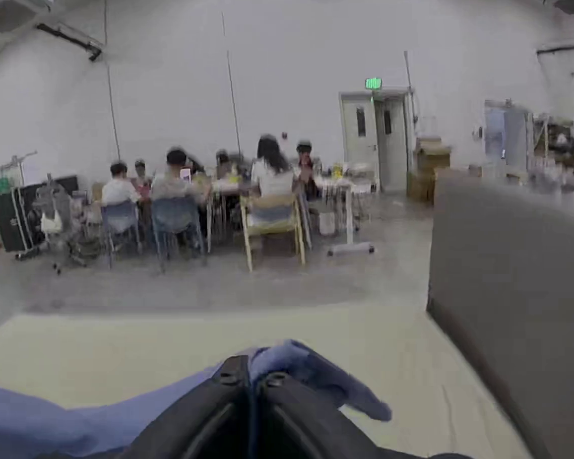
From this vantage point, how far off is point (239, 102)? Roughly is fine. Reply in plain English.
Around 5.2 meters.
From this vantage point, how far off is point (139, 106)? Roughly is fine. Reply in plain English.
Around 5.0 meters.
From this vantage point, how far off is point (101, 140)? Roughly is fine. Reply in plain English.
Around 5.1 meters.
